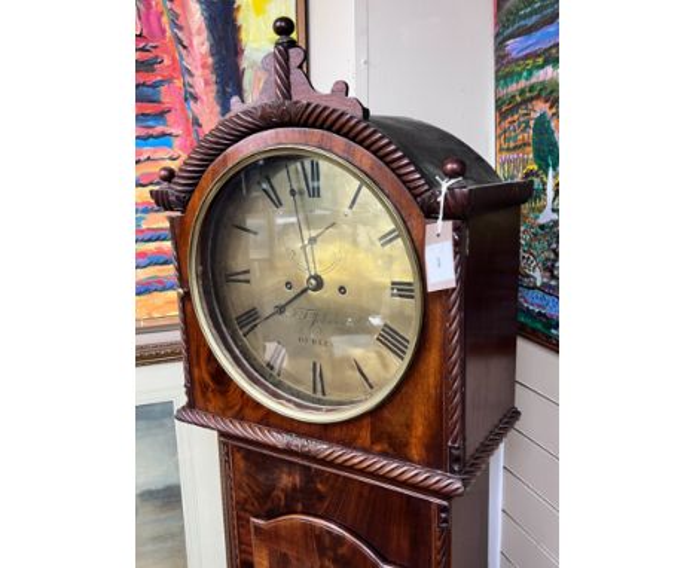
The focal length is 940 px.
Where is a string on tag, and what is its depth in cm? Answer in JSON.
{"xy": [442, 197], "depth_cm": 103.6}
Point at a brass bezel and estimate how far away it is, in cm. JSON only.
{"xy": [222, 351], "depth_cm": 123.4}
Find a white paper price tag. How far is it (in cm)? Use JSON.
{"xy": [439, 257], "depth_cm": 105.1}
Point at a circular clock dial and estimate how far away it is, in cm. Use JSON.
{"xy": [305, 284], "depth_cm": 116.8}
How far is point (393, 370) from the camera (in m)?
1.123
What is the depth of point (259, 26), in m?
1.558
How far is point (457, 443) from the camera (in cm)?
108.5
